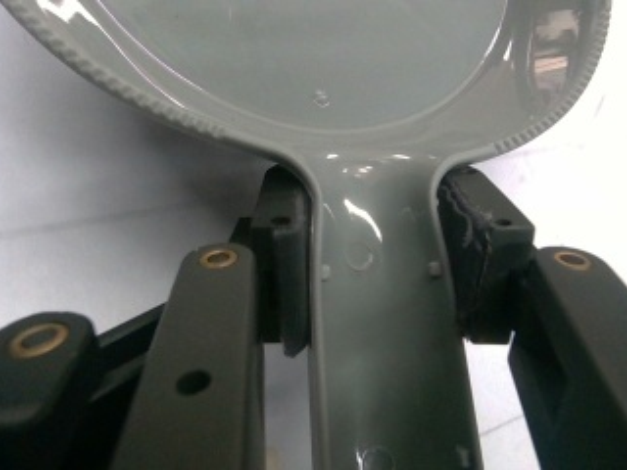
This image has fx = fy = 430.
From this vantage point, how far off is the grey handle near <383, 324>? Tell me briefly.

Depth: 3.5 inches.

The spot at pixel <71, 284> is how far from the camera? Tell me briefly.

Depth: 4.7 inches.

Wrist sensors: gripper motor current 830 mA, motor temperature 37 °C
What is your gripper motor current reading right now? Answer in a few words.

830 mA

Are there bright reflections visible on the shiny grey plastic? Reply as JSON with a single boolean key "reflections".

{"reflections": true}

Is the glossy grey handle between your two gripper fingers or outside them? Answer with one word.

Between

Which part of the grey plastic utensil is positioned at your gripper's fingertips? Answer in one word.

Handle

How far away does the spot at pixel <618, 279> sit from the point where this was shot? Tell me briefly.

Roughly 2.8 inches from the viewpoint.

